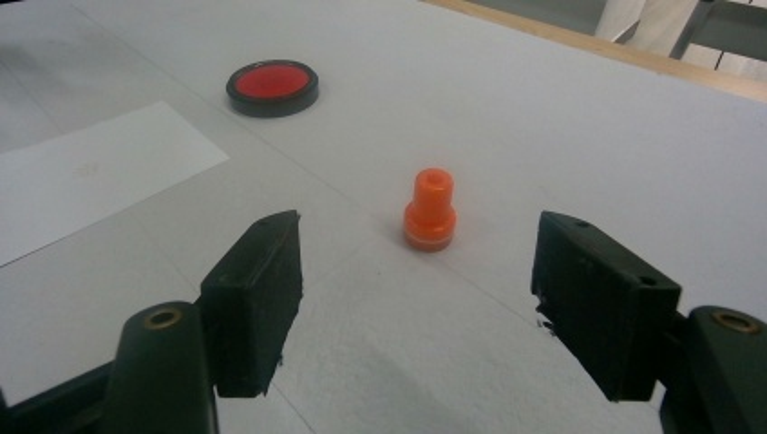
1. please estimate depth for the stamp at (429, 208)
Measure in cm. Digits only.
18.5
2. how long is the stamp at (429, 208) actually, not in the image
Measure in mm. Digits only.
42
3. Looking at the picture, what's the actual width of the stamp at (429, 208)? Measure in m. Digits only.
0.024
